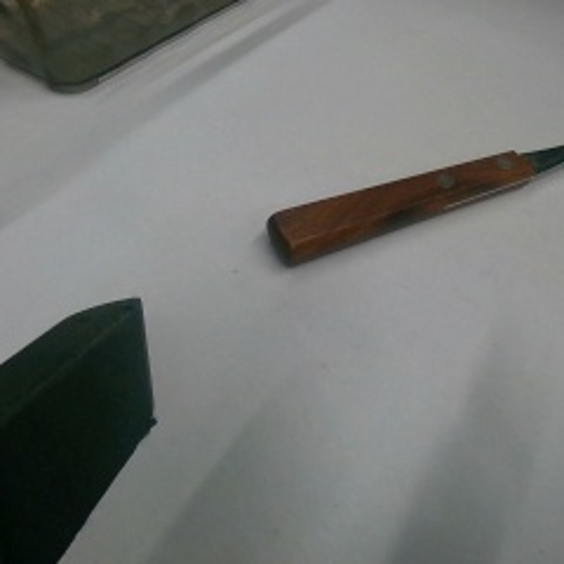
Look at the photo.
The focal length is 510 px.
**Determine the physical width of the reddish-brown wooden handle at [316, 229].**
Approximately 1.5 centimetres

